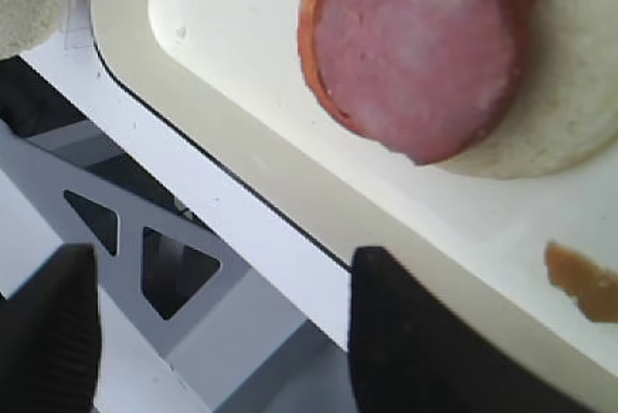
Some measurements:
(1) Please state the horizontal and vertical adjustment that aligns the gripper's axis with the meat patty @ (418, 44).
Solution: 4.7 centimetres right, 2.7 centimetres up
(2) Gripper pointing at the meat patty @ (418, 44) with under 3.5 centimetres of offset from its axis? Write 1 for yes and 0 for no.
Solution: 0
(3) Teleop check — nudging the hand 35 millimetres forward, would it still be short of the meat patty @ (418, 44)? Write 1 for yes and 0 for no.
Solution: 1
